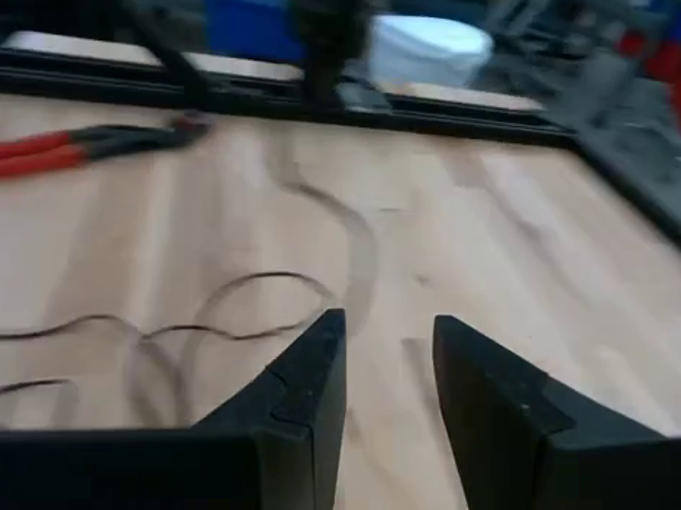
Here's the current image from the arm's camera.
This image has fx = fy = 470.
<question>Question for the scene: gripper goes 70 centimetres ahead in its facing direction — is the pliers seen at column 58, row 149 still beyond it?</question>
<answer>nope</answer>
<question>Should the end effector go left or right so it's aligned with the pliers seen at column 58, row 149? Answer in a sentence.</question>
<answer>The pliers seen at column 58, row 149 lies to the gripper's left.</answer>
